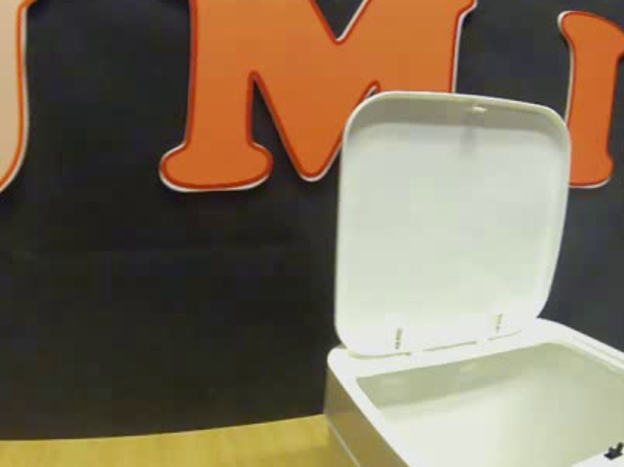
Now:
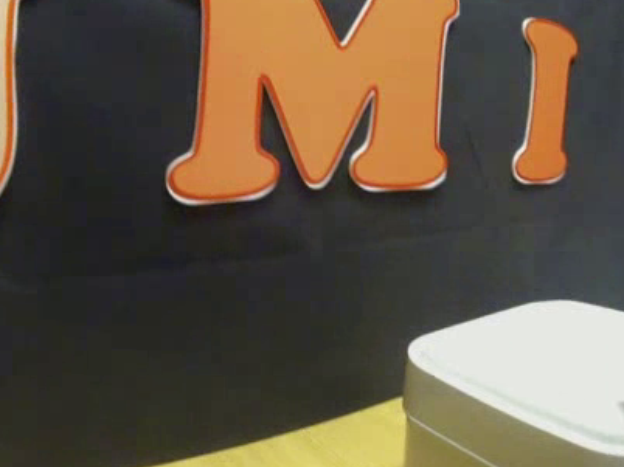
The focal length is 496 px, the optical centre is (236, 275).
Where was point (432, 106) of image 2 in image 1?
hidden
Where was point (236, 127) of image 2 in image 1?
[227, 121]
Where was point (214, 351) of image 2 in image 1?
[210, 329]
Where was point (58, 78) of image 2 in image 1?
[63, 78]
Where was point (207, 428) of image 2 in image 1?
[204, 401]
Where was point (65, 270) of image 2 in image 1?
[72, 246]
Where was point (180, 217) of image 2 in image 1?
[176, 203]
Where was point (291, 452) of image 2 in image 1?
[285, 434]
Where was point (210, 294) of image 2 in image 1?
[205, 275]
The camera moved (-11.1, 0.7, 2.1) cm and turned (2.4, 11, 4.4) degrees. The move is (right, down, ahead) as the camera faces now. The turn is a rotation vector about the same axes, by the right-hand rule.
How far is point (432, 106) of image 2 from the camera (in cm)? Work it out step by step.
Match in image 1: hidden, so can't triangulate
Estimated depth: about 52.3 cm
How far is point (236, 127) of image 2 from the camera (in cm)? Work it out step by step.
Match in image 1: (227, 121)
Lens distortion: too large to triangulate
Estimated depth: about 45.0 cm
